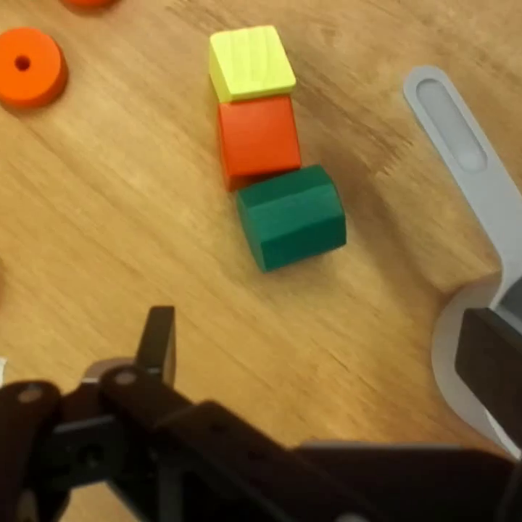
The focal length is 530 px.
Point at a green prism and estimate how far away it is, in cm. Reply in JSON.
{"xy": [291, 217], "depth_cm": 21.7}
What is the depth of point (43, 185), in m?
0.25
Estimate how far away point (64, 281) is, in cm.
25.1
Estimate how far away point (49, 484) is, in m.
0.11
